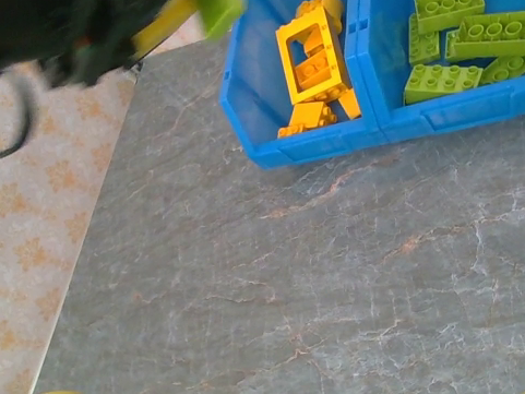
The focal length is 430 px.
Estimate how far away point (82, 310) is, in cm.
63.9
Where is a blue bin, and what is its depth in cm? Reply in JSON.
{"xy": [254, 98], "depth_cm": 47.4}
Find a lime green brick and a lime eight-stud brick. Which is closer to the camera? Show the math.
Lime green brick: at (431, 82), depth ~ 39.2 cm
Lime eight-stud brick: at (425, 46), depth ~ 44.5 cm
Depths: 39.2 < 44.5
Answer: lime green brick
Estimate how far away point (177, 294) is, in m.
0.543
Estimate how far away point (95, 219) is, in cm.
69.6
